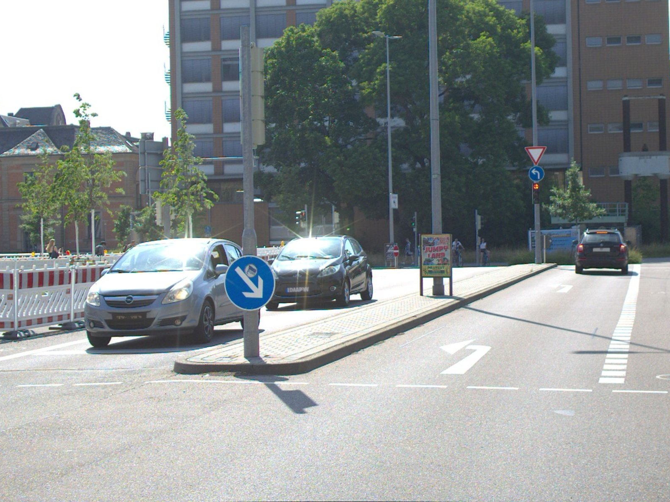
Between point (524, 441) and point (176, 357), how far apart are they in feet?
25.8

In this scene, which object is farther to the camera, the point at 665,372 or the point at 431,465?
the point at 665,372

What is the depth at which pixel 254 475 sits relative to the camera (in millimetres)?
9030

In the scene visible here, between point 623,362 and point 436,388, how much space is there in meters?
3.45

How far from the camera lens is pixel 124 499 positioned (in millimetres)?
8198

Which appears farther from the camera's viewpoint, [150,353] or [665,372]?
[150,353]

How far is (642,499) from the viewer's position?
26.9 ft

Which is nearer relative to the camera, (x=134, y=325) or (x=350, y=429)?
(x=350, y=429)

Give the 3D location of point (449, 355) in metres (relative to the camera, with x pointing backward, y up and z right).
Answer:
(-17.41, -1.26, 1.38)

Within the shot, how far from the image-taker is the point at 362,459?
9.80 metres

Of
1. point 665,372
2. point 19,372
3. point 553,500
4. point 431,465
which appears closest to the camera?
point 553,500

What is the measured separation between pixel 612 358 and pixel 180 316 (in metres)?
5.79

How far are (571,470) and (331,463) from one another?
1.58 metres

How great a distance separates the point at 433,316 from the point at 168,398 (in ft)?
33.8

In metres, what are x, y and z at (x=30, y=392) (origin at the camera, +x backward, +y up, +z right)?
(-14.10, -1.38, -2.99)

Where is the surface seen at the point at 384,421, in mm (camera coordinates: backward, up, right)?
(-11569, -1362, 397)

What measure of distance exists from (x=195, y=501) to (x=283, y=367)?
6.97m

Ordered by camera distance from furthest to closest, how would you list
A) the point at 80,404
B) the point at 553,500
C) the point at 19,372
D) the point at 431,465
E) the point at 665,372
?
the point at 19,372
the point at 665,372
the point at 80,404
the point at 431,465
the point at 553,500

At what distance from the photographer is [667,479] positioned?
8829 mm

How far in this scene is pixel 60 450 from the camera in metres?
10.1

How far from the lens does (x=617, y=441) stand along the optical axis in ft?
34.4

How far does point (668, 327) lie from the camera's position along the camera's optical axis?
22.1 meters

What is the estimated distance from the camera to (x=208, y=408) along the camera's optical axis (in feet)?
40.7
